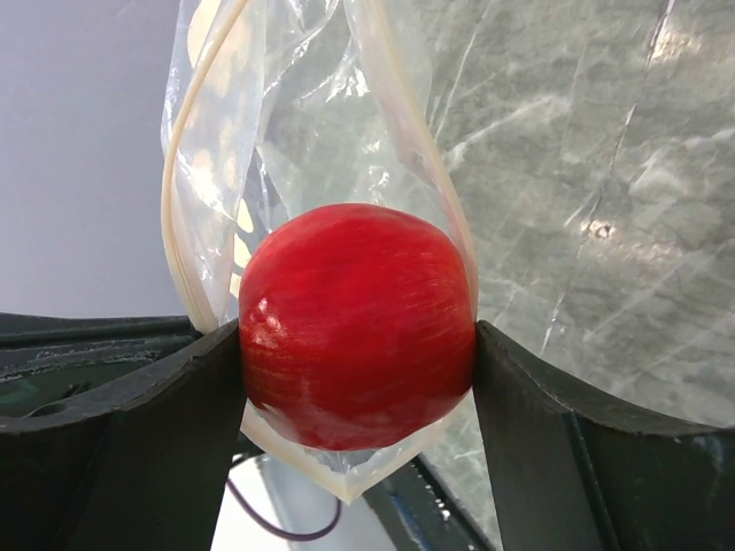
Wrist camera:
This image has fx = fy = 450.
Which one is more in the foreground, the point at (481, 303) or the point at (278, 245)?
the point at (278, 245)

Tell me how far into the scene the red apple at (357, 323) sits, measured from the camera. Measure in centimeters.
11.3 centimeters

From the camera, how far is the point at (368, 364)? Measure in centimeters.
11.3 centimeters

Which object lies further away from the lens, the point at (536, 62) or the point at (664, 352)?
the point at (536, 62)

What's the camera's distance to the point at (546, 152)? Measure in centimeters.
25.2 centimeters

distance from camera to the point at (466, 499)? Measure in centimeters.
36.2 centimeters

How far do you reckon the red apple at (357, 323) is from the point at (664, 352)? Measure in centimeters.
17.1 centimeters

